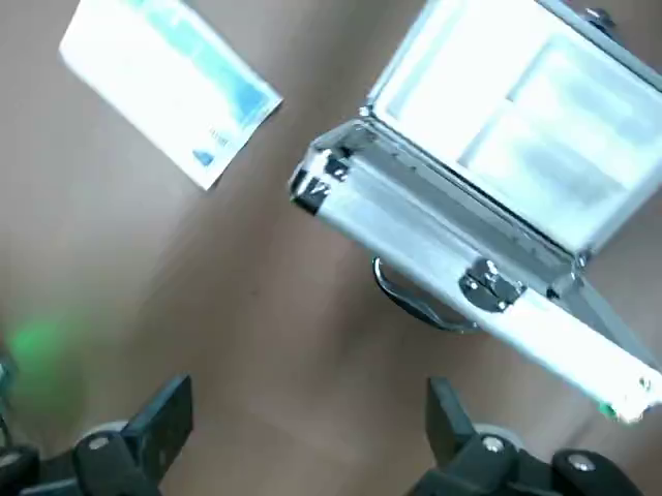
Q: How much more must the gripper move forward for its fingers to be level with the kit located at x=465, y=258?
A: ~7.0 centimetres
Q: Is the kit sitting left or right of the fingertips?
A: right
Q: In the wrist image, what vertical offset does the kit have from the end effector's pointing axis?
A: up 4.0 centimetres
